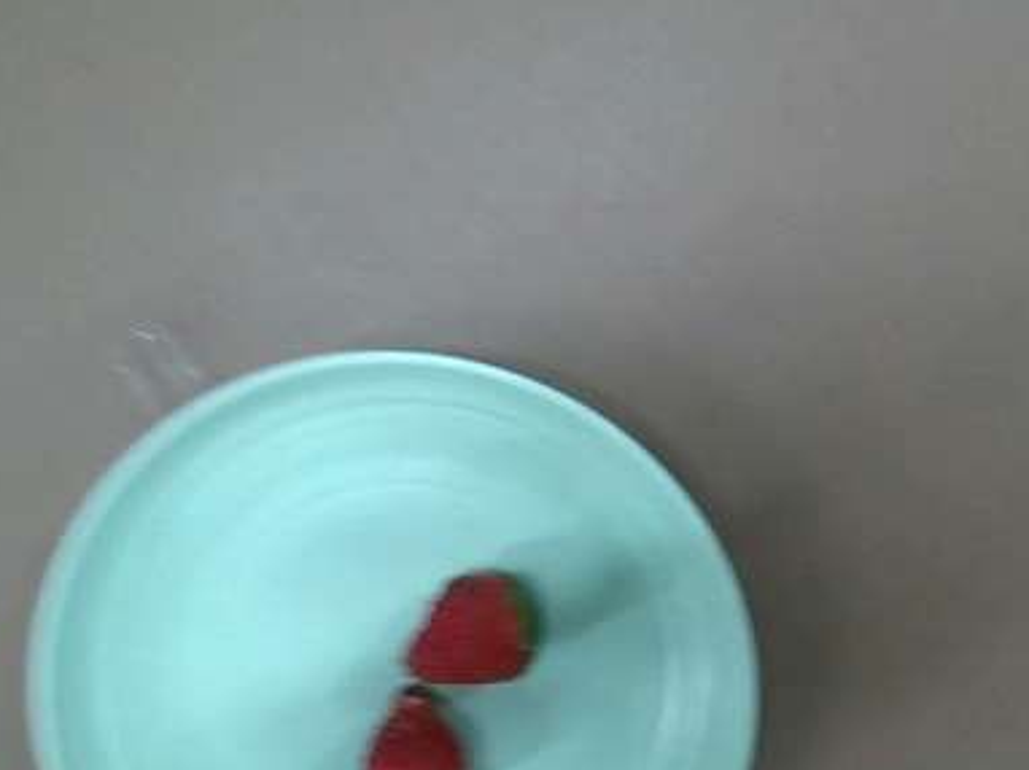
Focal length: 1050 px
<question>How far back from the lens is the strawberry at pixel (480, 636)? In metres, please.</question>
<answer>Its depth is about 0.280 m.</answer>
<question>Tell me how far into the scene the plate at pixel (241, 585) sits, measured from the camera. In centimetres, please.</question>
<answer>I'd say 30.2 cm.</answer>
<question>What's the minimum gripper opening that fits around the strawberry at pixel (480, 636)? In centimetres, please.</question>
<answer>roughly 3.2 cm</answer>
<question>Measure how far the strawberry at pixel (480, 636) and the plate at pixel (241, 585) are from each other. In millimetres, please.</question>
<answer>Around 76 mm.</answer>
